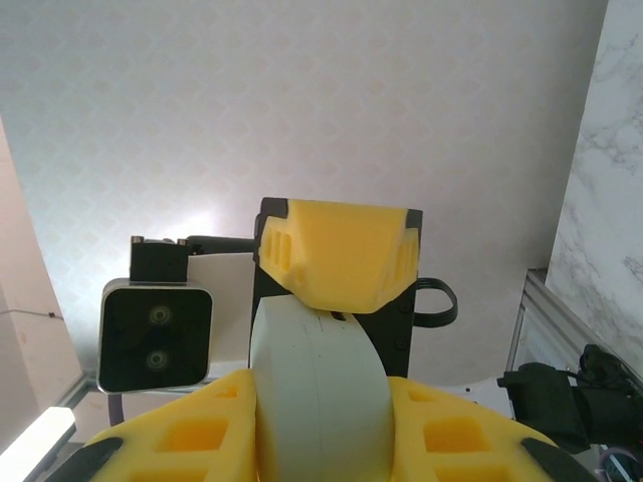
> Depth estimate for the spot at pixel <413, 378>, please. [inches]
32.4
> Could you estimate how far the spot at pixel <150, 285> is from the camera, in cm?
15.7
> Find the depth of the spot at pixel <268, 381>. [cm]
7.4
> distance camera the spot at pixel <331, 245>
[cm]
9.2
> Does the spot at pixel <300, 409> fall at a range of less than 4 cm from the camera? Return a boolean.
false
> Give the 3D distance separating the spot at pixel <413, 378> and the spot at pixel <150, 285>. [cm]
76.1
